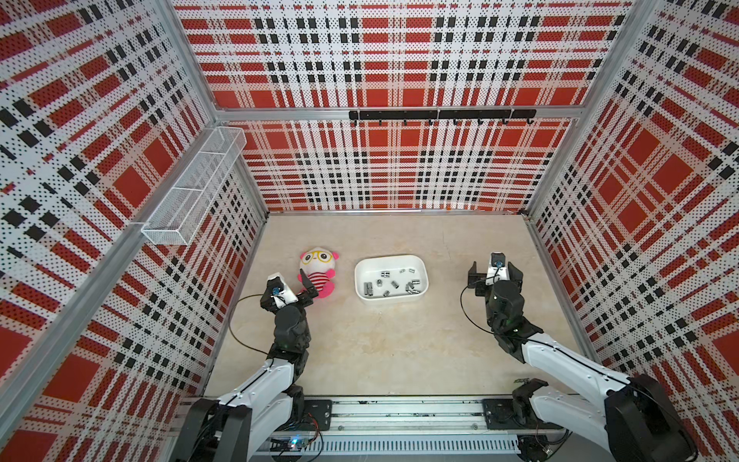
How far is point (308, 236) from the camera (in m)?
1.151
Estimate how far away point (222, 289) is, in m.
0.981
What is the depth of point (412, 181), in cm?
117.8
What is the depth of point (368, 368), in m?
0.836
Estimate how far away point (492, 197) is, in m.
1.236
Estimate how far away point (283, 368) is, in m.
0.595
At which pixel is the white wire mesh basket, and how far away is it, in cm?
(176, 221), 69.5 cm
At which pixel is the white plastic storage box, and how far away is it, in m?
(377, 277), 1.028 m
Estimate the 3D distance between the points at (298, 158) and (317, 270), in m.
0.438
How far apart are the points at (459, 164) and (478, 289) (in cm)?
55.5
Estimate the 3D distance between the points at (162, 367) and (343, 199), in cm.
83.1
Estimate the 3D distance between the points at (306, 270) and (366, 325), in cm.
27.9
